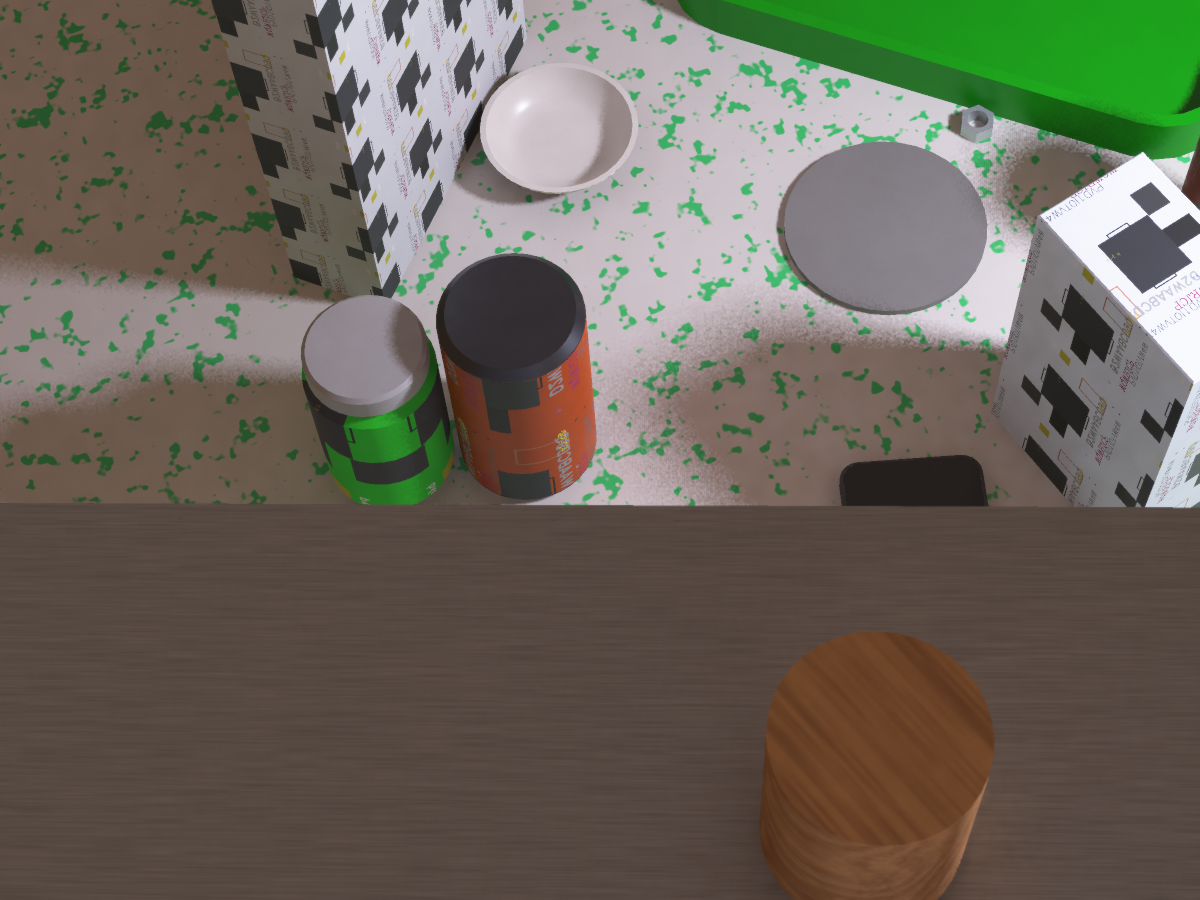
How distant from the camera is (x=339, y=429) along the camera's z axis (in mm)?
1003

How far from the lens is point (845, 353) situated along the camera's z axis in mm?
1105

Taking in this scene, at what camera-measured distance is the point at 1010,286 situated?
1119 millimetres

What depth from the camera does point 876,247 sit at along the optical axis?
112.8 centimetres

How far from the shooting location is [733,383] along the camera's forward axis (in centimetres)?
109.9

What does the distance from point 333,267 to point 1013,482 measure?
0.348m

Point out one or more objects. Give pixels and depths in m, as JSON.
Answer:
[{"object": "bowl", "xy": [559, 128], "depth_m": 1.170}, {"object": "cylinder", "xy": [872, 770], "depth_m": 0.435}]

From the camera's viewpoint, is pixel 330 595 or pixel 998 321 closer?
pixel 330 595

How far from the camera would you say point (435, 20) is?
1.058 m

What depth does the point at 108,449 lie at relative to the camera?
1096 millimetres

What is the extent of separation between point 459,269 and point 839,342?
195 mm

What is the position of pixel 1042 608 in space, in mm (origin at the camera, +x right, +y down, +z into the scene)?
(101, 36, 511)

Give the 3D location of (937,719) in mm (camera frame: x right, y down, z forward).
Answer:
(66, 53, 440)

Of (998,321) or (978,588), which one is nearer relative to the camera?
(978,588)

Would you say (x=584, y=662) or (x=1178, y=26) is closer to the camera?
(x=584, y=662)

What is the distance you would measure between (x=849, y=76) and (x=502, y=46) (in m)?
0.183

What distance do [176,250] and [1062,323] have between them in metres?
0.456

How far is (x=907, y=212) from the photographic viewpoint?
1.137m
